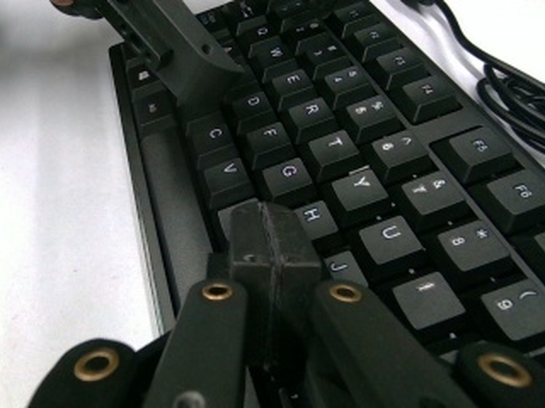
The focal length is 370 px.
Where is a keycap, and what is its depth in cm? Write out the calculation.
Location: (516, 199)
Endpoints: (508, 177), (527, 226)
Size in the image = √((527 - 508)² + (226 - 177)²) = 53 px
True size ≈ 1.5 cm
Distance from the camera = focal length · true size / size in the image = 370 · 1.5 / 53 = 10.5 cm
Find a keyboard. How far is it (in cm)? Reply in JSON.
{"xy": [346, 136], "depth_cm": 13.2}
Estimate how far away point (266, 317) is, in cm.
7.1
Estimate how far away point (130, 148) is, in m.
0.156
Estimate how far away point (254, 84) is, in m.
0.158
